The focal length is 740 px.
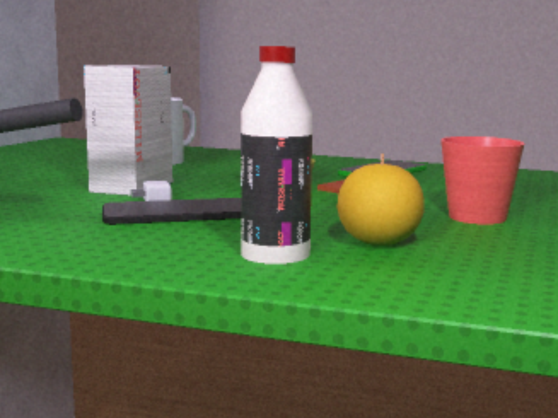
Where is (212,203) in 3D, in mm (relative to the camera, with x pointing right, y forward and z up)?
(-72, 814, 6)

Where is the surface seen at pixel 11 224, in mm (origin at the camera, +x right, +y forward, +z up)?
(-260, 754, -15)

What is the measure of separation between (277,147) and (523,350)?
251mm

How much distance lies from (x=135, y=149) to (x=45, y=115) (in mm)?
180

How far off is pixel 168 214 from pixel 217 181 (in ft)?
0.765

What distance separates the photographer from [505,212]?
0.768 metres

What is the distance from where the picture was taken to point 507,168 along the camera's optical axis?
0.743m

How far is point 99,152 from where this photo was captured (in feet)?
2.941

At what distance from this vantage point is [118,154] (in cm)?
88.9

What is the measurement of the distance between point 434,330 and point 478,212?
29.7cm

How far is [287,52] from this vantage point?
60.1cm

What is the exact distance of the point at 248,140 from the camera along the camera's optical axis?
2.001 ft

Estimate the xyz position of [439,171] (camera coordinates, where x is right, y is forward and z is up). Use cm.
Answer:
(24.2, 109.4, 5.7)

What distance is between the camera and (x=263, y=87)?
0.603 metres

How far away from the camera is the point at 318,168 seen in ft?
3.649

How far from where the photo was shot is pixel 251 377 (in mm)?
1940
